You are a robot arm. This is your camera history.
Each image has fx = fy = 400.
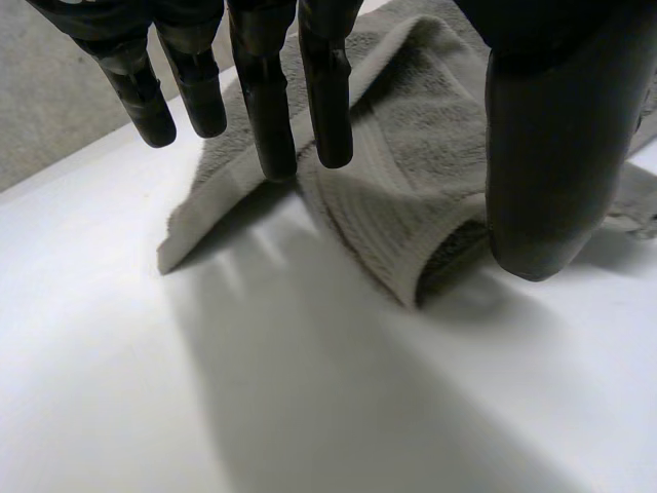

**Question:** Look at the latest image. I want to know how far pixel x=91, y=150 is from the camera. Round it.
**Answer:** 57 centimetres

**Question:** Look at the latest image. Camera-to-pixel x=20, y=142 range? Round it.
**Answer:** 56 centimetres

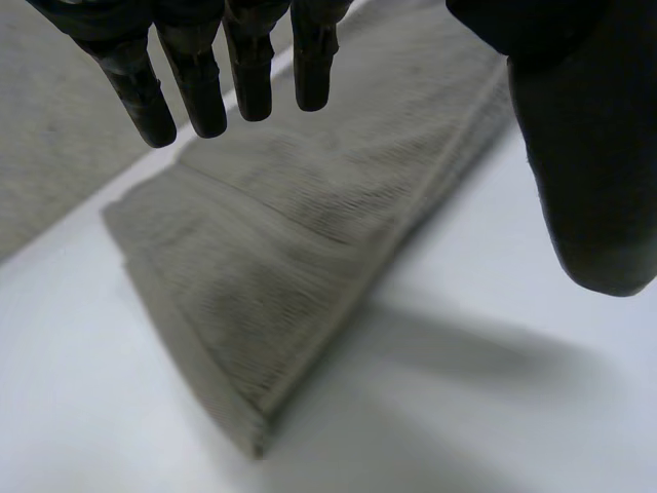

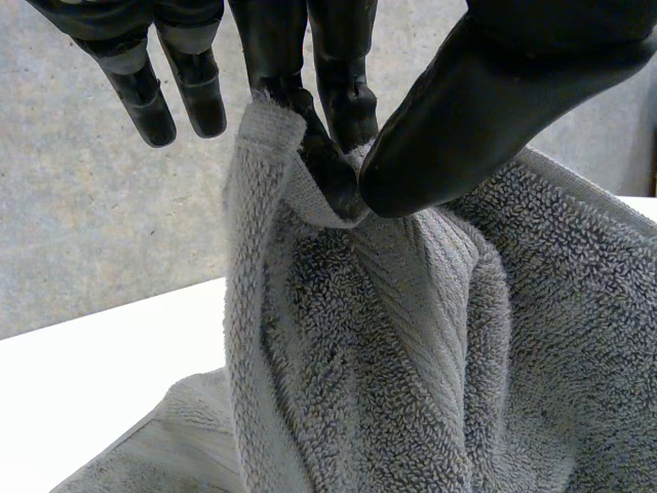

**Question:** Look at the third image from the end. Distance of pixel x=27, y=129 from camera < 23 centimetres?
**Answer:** no

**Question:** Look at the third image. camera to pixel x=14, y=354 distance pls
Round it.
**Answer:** 51 centimetres

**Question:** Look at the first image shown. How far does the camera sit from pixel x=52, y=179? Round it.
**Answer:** 53 centimetres

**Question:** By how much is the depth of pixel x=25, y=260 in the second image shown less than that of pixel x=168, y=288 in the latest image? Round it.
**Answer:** 14 centimetres

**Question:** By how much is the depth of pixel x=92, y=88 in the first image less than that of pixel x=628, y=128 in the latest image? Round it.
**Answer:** 58 centimetres

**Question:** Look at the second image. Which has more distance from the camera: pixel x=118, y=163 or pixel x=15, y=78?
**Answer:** pixel x=118, y=163

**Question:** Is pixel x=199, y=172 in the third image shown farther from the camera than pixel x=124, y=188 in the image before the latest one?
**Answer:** yes

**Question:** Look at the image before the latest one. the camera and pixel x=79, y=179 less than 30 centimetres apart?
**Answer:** no

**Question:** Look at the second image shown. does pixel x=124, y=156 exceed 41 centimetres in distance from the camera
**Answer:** yes

